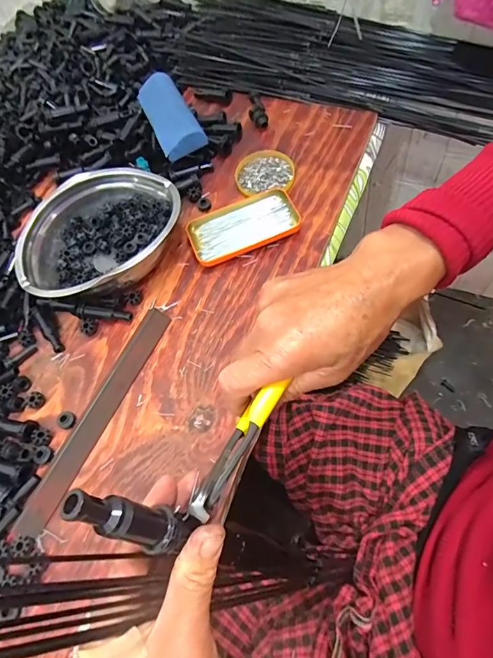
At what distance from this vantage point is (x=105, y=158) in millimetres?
628

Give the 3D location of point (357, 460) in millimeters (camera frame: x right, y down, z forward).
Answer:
(142, 166, 528)

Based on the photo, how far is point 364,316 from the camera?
0.253m

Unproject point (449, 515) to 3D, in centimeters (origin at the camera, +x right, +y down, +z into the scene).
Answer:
(22.0, 20.1, 45.0)

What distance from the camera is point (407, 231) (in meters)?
0.269

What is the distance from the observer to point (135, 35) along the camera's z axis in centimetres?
76.9

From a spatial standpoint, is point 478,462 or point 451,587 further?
point 478,462

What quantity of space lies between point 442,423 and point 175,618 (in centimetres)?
44.2

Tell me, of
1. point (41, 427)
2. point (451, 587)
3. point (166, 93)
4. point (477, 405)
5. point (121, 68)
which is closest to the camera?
point (451, 587)

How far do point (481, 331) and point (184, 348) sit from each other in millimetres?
1113

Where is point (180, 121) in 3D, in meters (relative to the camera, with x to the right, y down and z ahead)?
(-0.095, -0.298, 0.588)

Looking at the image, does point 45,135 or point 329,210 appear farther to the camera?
point 45,135

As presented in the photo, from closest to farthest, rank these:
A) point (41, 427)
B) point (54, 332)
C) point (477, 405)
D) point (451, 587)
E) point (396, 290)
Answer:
point (396, 290)
point (451, 587)
point (41, 427)
point (54, 332)
point (477, 405)

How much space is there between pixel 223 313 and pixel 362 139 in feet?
1.181

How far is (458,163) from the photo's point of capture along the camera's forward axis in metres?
0.918

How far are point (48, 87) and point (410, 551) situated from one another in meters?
0.855

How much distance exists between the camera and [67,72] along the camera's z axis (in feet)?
2.293

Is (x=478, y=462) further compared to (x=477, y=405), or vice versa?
(x=477, y=405)

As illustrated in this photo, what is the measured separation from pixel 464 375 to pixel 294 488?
0.875 m

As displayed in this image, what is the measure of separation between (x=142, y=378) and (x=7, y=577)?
0.227 meters

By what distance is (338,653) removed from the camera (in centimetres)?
43.6

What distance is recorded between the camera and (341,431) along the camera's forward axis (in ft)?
1.777

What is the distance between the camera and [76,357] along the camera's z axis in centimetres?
51.5
